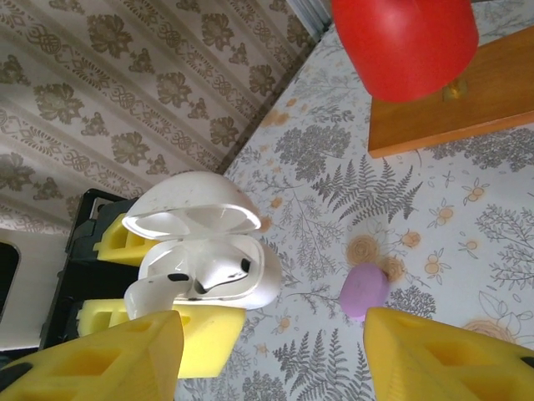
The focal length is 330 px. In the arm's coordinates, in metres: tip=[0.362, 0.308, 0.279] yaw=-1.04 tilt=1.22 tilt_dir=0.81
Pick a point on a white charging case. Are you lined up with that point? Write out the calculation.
White charging case: at (269, 280)
Going straight down, the gripper lands: below the picture
Offset right in the picture ≈ 0.000 m
Offset up in the picture ≈ 0.013 m
Picture right, in the arm's axes = (cos(yaw), sin(yaw)) = (cos(-1.04), sin(-1.04)) = (0.506, -0.862)
Picture up, in the arm's axes = (-sin(yaw), cos(yaw)) = (0.862, 0.506)
Move = offset right × picture right + offset up × picture up = 0.000 × (0.506, -0.862) + 0.013 × (0.862, 0.506) = (0.011, 0.007) m
Goal = tip + move = (0.362, 0.308) + (0.011, 0.007) = (0.373, 0.315) m
Distance to move = √(0.011² + 0.007²) = 0.013 m
Lined up (within 0.02 m)? 0.013 < 0.02, so yes
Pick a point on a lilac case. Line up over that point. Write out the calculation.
Lilac case: at (365, 291)
Going straight down, the gripper lands: below the picture
Offset right in the picture ≈ -0.057 m
Offset up in the picture ≈ 0.106 m
Picture right, in the arm's axes = (cos(yaw), sin(yaw)) = (cos(-1.04), sin(-1.04)) = (0.506, -0.862)
Picture up, in the arm's axes = (-sin(yaw), cos(yaw)) = (0.862, 0.506)
Move = offset right × picture right + offset up × picture up = -0.057 × (0.506, -0.862) + 0.106 × (0.862, 0.506) = (0.063, 0.103) m
Goal = tip + move = (0.362, 0.308) + (0.063, 0.103) = (0.425, 0.411) m
Distance to move = √(0.063² + 0.103²) = 0.121 m
Lined up before moving (within 0.02 m)? 0.121 ≥ 0.02, so no
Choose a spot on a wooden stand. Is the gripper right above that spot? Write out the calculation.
Wooden stand: at (450, 100)
Going straight down, the gripper lands: below the picture
Offset right in the picture ≈ 0.095 m
Offset up in the picture ≈ 0.299 m
Picture right, in the arm's axes = (cos(yaw), sin(yaw)) = (cos(-1.04), sin(-1.04)) = (0.506, -0.862)
Picture up, in the arm's axes = (-sin(yaw), cos(yaw)) = (0.862, 0.506)
Move = offset right × picture right + offset up × picture up = 0.095 × (0.506, -0.862) + 0.299 × (0.862, 0.506) = (0.306, 0.069) m
Goal = tip + move = (0.362, 0.308) + (0.306, 0.069) = (0.668, 0.377) m
Distance to move = √(0.306² + 0.069²) = 0.314 m
Lined up (within 0.02 m)? 0.314 ≥ 0.02, so no
